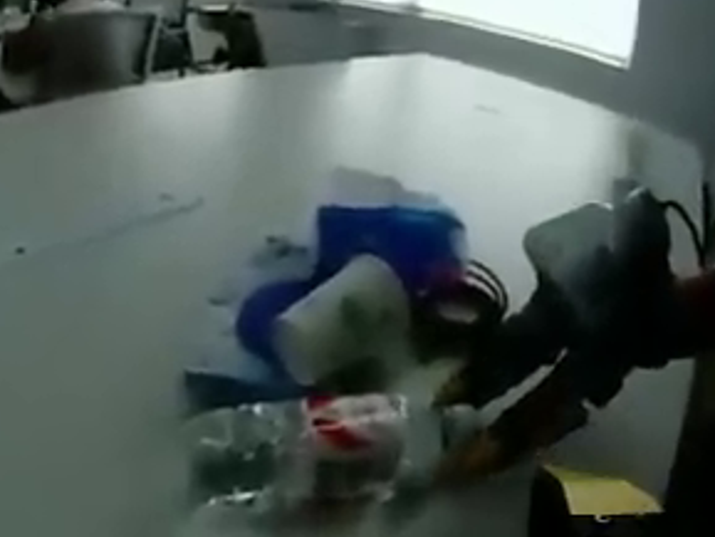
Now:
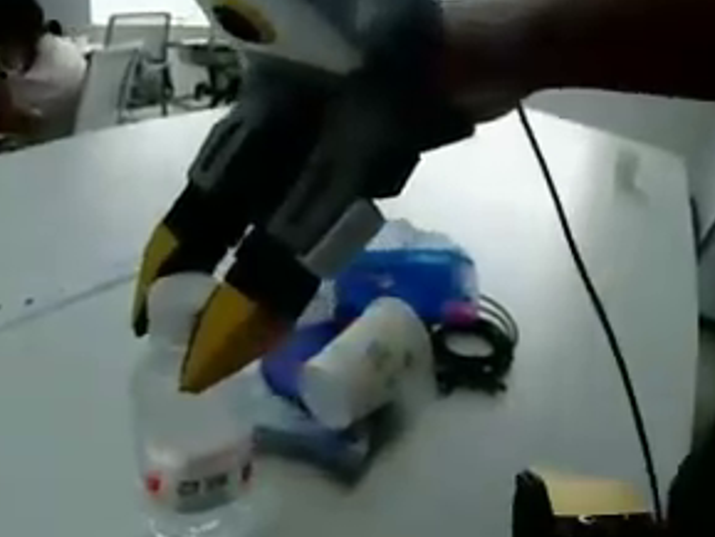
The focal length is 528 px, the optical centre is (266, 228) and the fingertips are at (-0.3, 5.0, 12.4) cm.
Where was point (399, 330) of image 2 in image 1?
[375, 287]
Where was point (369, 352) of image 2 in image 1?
[341, 308]
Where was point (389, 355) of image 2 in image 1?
[362, 312]
